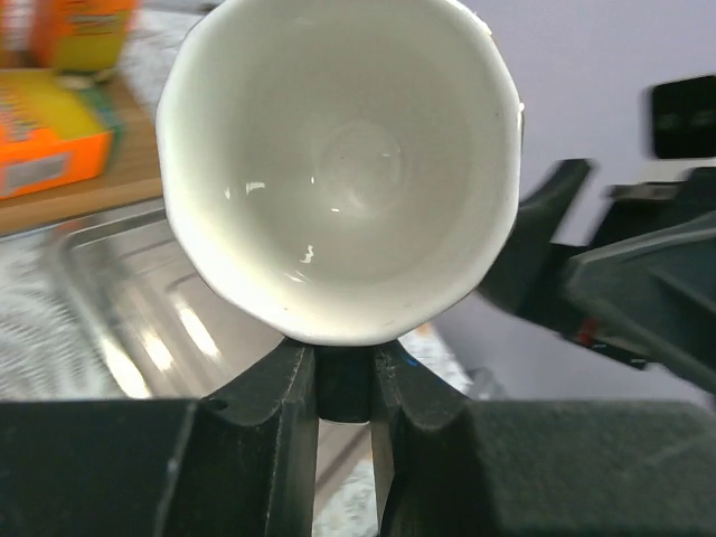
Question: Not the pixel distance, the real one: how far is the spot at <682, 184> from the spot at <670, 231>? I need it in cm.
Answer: 8.0cm

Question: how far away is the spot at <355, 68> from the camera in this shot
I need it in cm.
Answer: 11.3cm

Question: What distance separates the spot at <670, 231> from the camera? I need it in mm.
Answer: 151mm

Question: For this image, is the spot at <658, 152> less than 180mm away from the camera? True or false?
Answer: false

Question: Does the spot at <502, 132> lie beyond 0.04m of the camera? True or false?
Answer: true

